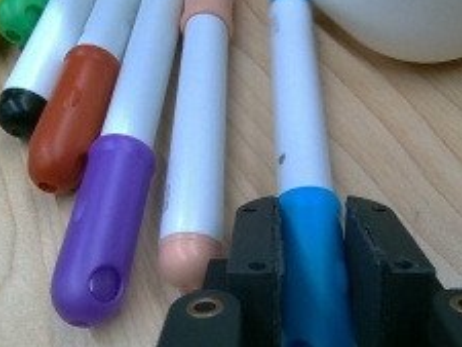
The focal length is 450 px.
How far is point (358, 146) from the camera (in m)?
0.135
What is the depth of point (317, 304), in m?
0.080
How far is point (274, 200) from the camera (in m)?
0.093
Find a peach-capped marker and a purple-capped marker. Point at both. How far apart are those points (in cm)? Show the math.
Peach-capped marker: pixel (191, 222), depth ≈ 10.4 cm
Purple-capped marker: pixel (95, 259), depth ≈ 9.9 cm
Difference in the image plane ≈ 2.2 cm
Depth difference = 10.4 - 9.9 = 0.5 cm
Straight-line distance = √(difference in the image plane² + depth difference²) = √(2.2² + 0.5²) = 2.3 cm
